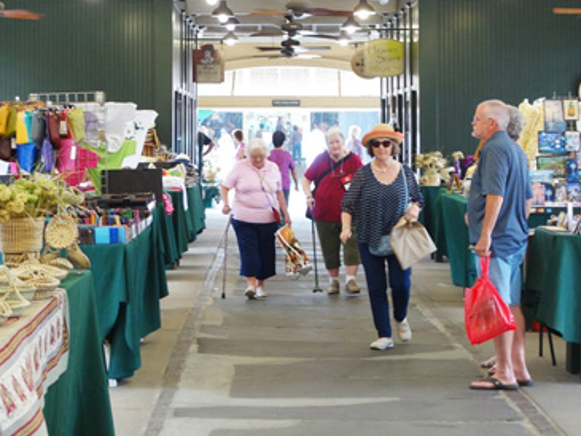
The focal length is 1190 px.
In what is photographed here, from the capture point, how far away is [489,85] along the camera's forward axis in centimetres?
1731

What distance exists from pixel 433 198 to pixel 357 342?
538 cm

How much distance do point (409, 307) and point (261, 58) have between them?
20175mm

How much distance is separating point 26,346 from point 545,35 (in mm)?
15078

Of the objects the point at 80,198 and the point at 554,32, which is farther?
the point at 554,32

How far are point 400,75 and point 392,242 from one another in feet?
40.3

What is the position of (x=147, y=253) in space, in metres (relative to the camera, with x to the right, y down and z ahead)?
(-0.90, 0.23, 7.48)

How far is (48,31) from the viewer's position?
58.2 feet

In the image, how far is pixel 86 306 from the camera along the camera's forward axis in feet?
15.5

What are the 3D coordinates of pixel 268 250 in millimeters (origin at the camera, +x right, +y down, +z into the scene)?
(-192, 281, 10224)

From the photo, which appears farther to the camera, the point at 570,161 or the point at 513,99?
the point at 513,99

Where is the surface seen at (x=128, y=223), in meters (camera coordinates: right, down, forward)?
(-0.94, 0.03, 6.89)

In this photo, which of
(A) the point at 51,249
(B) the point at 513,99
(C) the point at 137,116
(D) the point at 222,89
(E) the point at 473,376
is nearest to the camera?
(A) the point at 51,249

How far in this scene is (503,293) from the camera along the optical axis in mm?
5988

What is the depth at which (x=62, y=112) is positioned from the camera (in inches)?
452

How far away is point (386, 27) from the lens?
66.7 feet

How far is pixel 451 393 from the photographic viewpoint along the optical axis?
20.2ft

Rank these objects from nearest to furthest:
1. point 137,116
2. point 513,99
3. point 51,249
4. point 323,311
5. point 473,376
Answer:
point 51,249
point 473,376
point 323,311
point 137,116
point 513,99

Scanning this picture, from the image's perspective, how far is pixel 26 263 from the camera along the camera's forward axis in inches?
185

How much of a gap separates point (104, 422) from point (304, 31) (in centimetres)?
1972

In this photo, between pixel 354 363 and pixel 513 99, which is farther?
pixel 513 99

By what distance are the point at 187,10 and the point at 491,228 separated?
47.8 ft

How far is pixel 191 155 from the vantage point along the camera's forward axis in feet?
66.6
